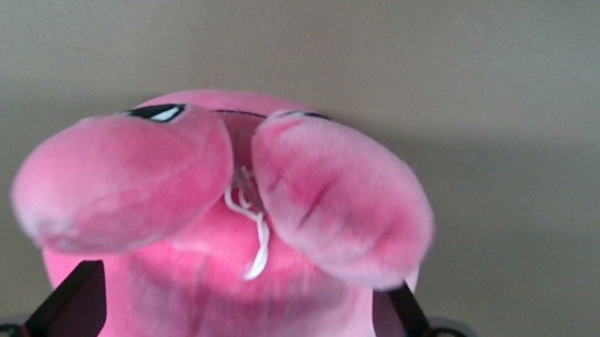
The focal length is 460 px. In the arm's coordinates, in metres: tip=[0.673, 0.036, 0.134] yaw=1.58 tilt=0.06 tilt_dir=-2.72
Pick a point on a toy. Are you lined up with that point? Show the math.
Toy: at (245, 222)
Going straight down, the gripper lands at: (249, 246)
Gap right in the image ~ -0.001 m
Gap up in the image ~ 0.011 m
Image right, in the arm's axes = (cos(yaw), sin(yaw)) = (cos(1.58), sin(1.58)) = (-0.009, 1.000)
Image up, in the arm's axes = (-sin(yaw), cos(yaw)) = (-1.000, -0.009)
Move = gap right * image right + gap up * image up = -0.001 * (-0.009, 1.000) + 0.011 * (-1.000, -0.009) = (-0.011, -0.001) m
New position = tip + move = (0.673, 0.036) + (-0.011, -0.001) = (0.662, 0.035) m
Distance to move = sqrt((-0.011)**2 + (-0.001)**2) = 0.011 m
Lined up (within 0.02 m)? 0.011 < 0.02, so yes
